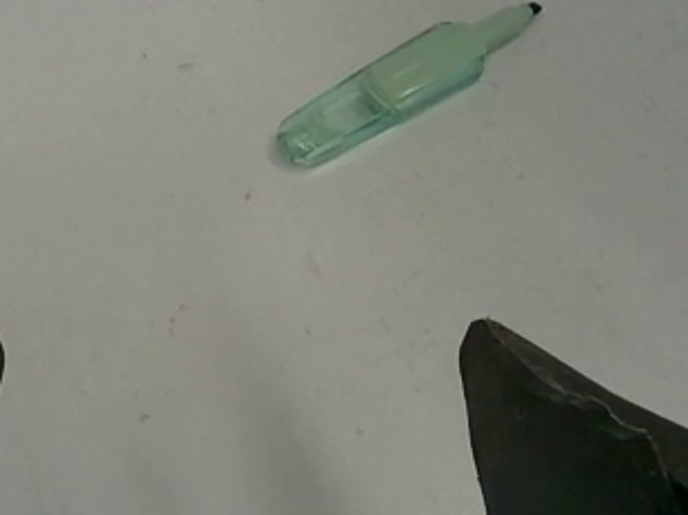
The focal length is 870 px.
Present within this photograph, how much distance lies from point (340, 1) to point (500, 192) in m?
0.108

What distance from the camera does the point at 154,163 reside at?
0.330 meters

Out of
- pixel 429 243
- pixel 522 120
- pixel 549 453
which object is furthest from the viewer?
pixel 522 120

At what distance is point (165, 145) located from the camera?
1.093 feet

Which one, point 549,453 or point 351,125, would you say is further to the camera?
point 351,125

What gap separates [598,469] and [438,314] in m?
0.205

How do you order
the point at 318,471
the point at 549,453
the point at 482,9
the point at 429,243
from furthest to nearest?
the point at 482,9 > the point at 429,243 > the point at 318,471 > the point at 549,453

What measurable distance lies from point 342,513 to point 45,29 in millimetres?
234

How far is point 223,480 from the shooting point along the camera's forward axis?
27.8cm

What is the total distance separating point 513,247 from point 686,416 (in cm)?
7.7

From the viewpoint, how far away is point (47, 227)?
12.56 inches

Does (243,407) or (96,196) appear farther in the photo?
(96,196)

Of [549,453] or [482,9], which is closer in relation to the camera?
[549,453]

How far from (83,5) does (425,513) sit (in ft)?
0.821

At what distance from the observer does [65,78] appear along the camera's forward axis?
348 millimetres

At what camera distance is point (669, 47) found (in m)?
0.345

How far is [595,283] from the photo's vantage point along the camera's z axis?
0.998 feet

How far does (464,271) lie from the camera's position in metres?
0.307

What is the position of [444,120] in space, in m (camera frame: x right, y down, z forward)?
(0.038, -0.052, 0.333)

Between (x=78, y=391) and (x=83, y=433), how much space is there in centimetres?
1.5

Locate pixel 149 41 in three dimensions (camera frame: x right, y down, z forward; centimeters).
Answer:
(-8.1, -9.0, 35.5)

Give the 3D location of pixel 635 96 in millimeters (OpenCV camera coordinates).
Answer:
(109, -61, 335)

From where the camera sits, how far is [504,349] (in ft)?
0.432
